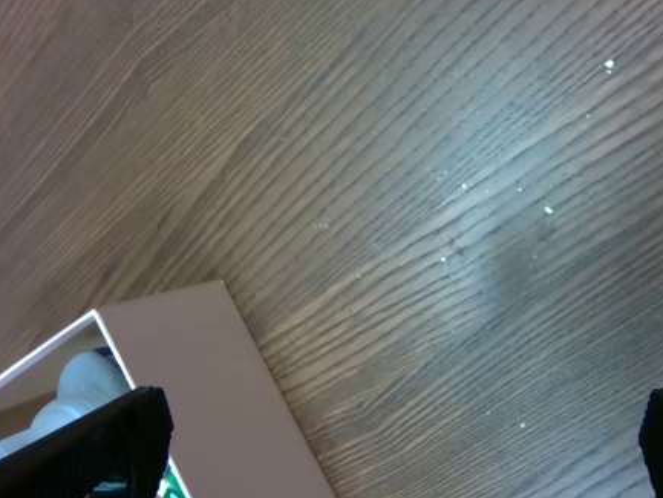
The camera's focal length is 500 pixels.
Say whether the arm needs to shift left or right to align with the container at [221, 376].

left

Estimate how much forward motion is left before the fingertips draw level with the container at [221, 376]. (Unit: m) Just the number.

0.172

